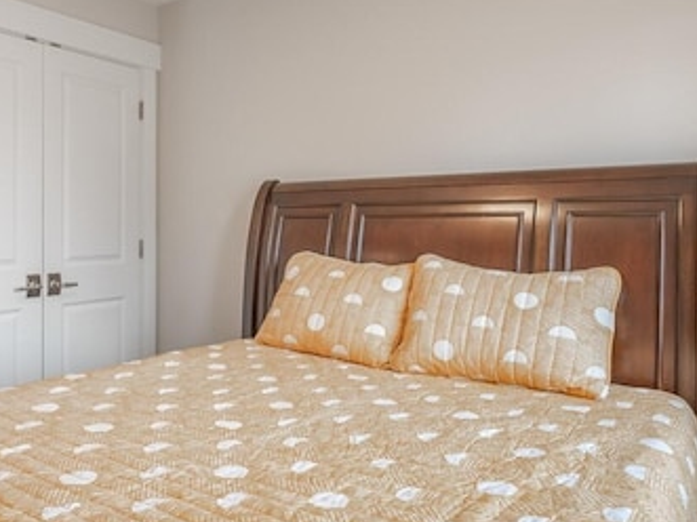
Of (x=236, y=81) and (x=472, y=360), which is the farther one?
(x=236, y=81)

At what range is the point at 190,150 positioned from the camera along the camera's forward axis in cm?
350

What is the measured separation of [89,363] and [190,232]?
2.85 feet

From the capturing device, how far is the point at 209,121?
11.2ft

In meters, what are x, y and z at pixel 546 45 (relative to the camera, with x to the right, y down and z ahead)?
(0.72, -0.81, 2.52)

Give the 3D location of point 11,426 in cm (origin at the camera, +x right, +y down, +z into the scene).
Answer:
(-82, 40, 152)

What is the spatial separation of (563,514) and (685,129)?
1604 millimetres

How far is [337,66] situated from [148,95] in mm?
1204

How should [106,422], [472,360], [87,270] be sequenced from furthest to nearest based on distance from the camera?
[87,270]
[472,360]
[106,422]

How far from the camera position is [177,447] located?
1431mm

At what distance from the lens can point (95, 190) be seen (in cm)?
327

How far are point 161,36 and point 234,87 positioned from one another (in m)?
0.67

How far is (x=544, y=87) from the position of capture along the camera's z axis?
99.7 inches

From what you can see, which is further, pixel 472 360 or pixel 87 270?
pixel 87 270

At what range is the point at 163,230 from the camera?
3.65m

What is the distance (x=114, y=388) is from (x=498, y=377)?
1154 mm

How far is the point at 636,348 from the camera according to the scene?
222 centimetres

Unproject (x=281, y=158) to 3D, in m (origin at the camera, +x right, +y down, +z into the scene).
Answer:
(-0.34, -0.51, 3.18)

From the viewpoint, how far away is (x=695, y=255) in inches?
84.8

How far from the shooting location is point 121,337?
3.47 meters

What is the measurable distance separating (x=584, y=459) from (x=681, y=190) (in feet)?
3.66

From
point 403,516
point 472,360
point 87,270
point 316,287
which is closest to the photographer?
point 403,516

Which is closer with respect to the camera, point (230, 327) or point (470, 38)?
point (470, 38)
